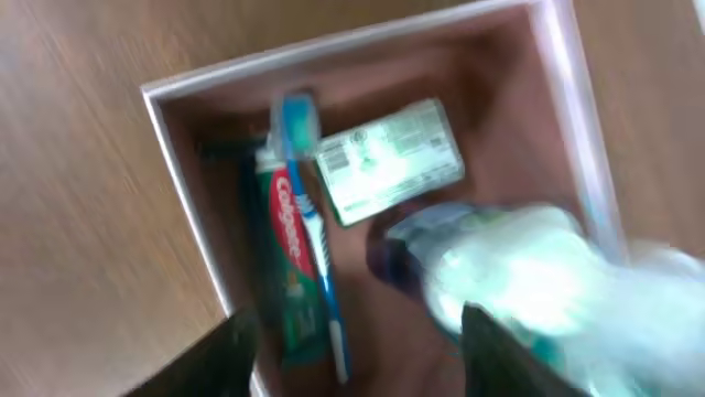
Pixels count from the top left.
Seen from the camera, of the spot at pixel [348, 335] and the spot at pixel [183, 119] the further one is the spot at pixel [348, 335].
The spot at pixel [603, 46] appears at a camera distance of 30.3 centimetres.
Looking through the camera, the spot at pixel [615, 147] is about 30.9 centimetres away.
